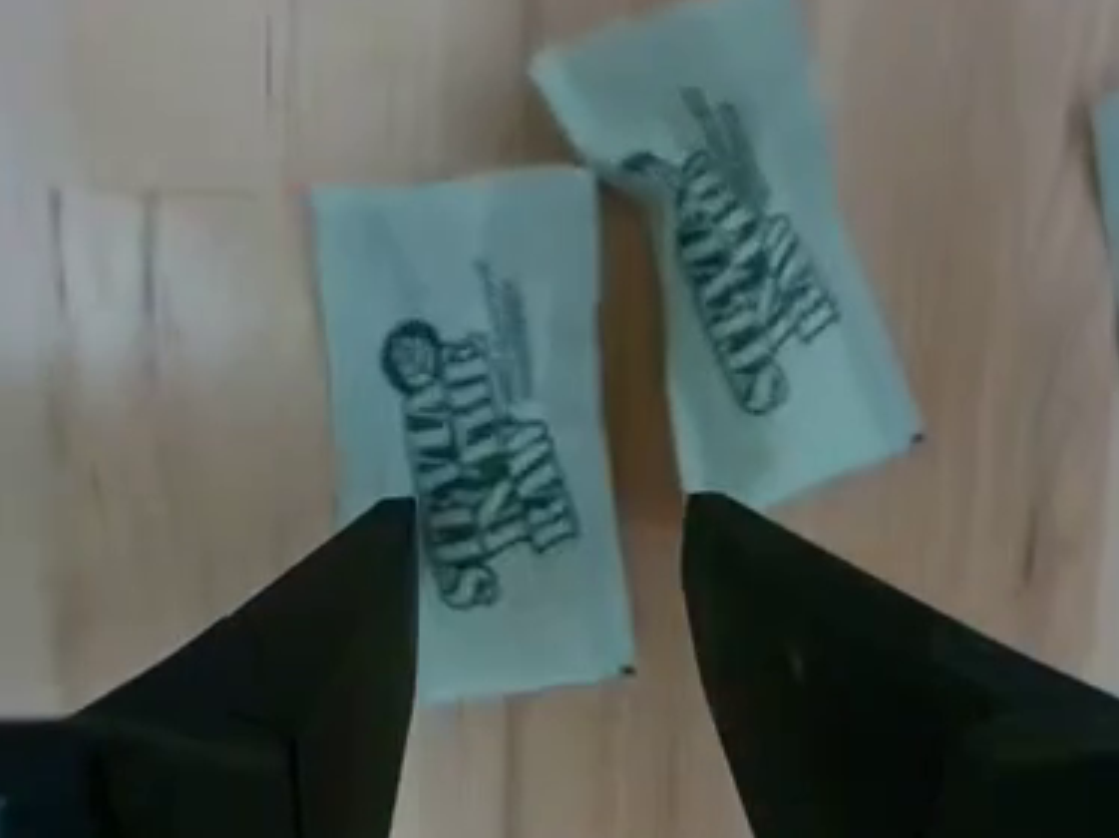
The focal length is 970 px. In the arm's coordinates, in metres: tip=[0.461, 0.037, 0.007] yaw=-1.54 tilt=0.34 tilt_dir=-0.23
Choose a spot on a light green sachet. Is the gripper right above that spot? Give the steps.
Light green sachet: pixel (683, 97)
Going straight down, the gripper lands at: (555, 532)
Error right in the picture ≈ 0.014 m
Error up in the picture ≈ 0.049 m
Picture right, in the arm's axes = (cos(yaw), sin(yaw)) = (cos(-1.54), sin(-1.54)) = (0.031, -1.000)
Picture up, in the arm's axes = (-sin(yaw), cos(yaw)) = (1.000, 0.031)
Move = error right · picture right + error up · picture up = 0.014 · (0.031, -1.000) + 0.049 · (1.000, 0.031) = (0.049, -0.012) m
New position = tip + move = (0.461, 0.037) + (0.049, -0.012) = (0.510, 0.025) m
Distance to move = √(0.049² + (-0.012)²) = 0.050 m
Lined up (within 0.02 m)? 0.050 ≥ 0.02, so no
